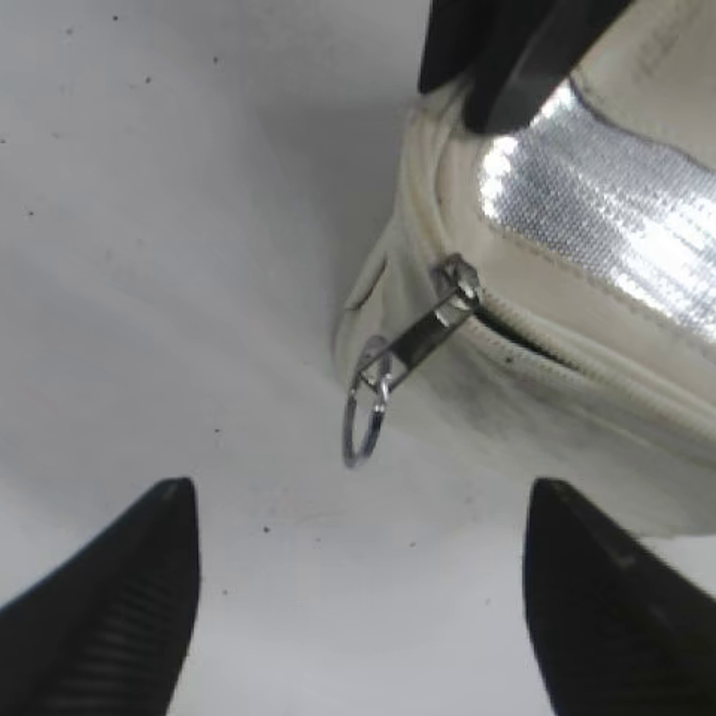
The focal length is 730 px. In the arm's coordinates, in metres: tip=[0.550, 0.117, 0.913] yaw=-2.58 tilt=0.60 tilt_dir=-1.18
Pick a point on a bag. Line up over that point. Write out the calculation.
Bag: pixel (598, 272)
Spot straight below the gripper: (306, 521)
Error right in the picture ≈ 0.052 m
Error up in the picture ≈ 0.055 m
Picture right, in the arm's axes = (cos(yaw), sin(yaw)) = (cos(-2.58), sin(-2.58)) = (-0.846, -0.533)
Picture up, in the arm's axes = (-sin(yaw), cos(yaw)) = (0.533, -0.846)
Move = error right * picture right + error up * picture up = 0.052 * (-0.846, -0.533) + 0.055 * (0.533, -0.846) = (-0.015, -0.074) m
Target = tip + move = (0.550, 0.117) + (-0.015, -0.074) = (0.535, 0.043) m
Length of the move = sqrt((-0.015)^2 + (-0.074)^2) = 0.076 m
Lined up to begin with (within 0.02 m)? 0.076 >= 0.02, so no
